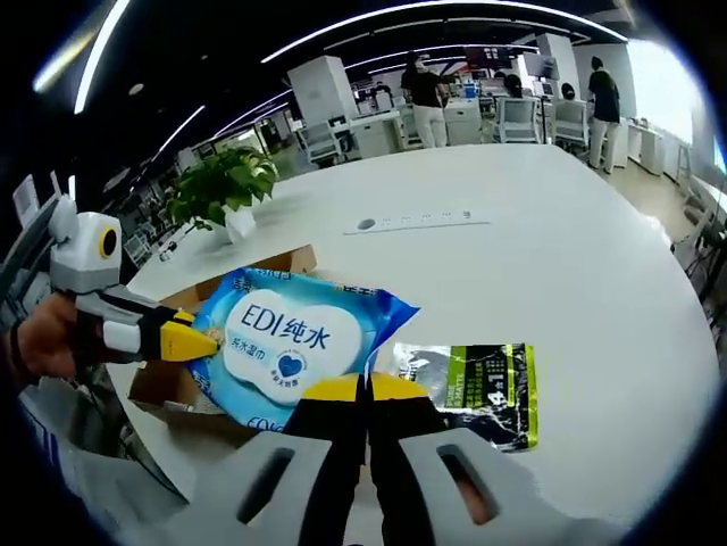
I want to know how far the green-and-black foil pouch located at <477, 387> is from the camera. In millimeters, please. I'd say 197 millimeters.
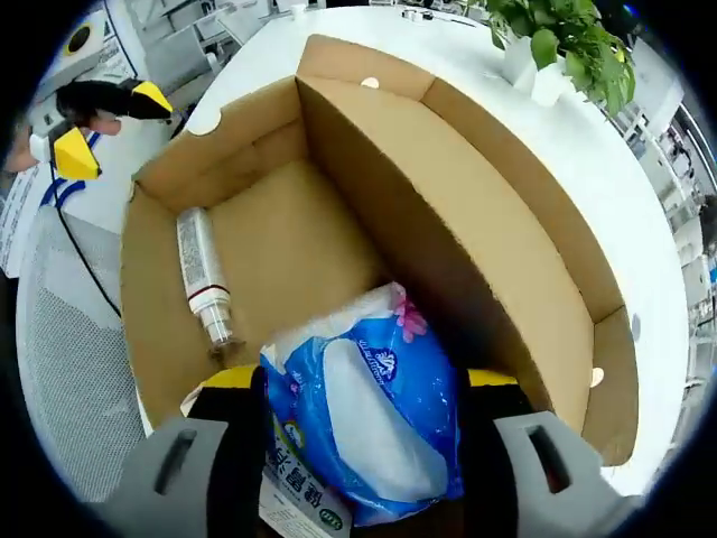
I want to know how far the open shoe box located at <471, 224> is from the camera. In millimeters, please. I'd say 93 millimeters.
